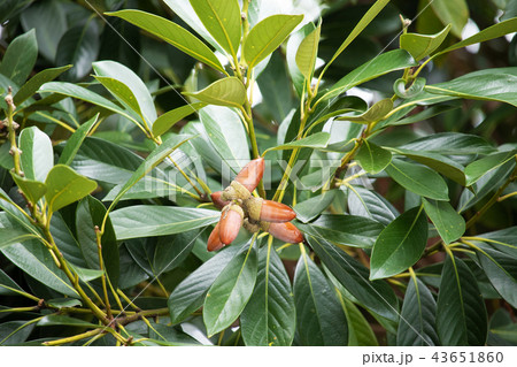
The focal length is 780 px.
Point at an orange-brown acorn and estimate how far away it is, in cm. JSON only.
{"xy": [230, 223], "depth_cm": 41.8}
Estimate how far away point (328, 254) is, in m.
0.479
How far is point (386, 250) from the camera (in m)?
0.448
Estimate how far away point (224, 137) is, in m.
0.503
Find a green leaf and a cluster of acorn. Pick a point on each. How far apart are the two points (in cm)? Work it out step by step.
Green leaf: pixel (171, 35), depth: about 41.9 cm
Cluster of acorn: pixel (251, 211), depth: about 43.8 cm
Offset in the image plane: about 10.4 cm
Depth offset = 43.8 - 41.9 = 1.9 cm
Straight-line distance = sqrt(offset in the image plane^2 + depth offset^2) = sqrt(10.4^2 + 1.9^2) = 10.6 cm
